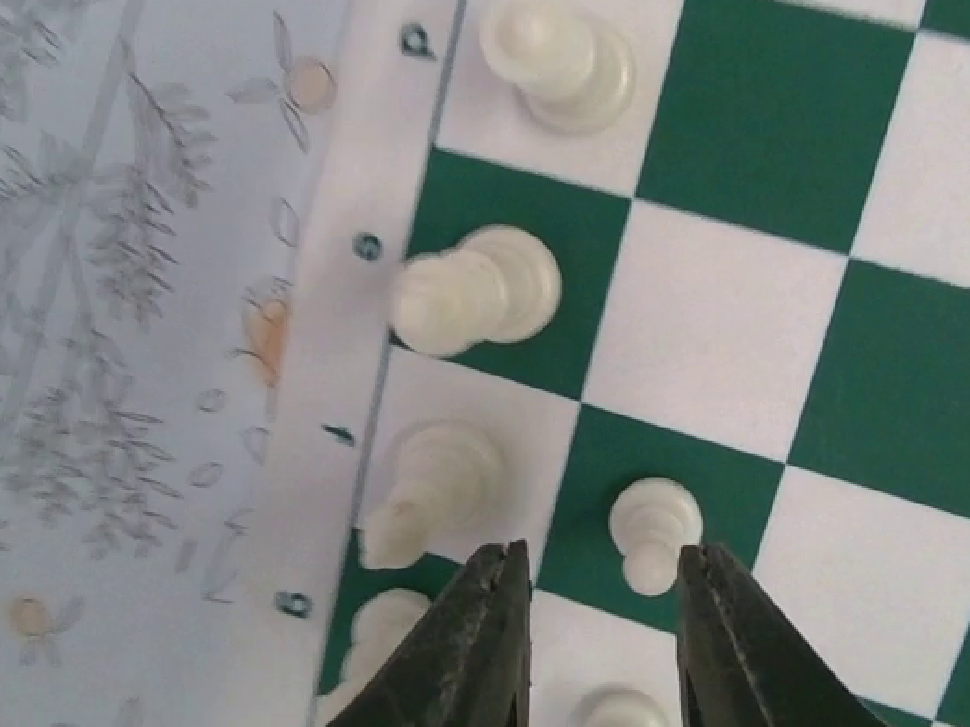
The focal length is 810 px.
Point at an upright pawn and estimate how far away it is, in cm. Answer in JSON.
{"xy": [655, 531], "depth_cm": 13.6}
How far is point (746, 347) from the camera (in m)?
0.137
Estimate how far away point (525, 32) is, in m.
0.098
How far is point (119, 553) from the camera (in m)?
0.166
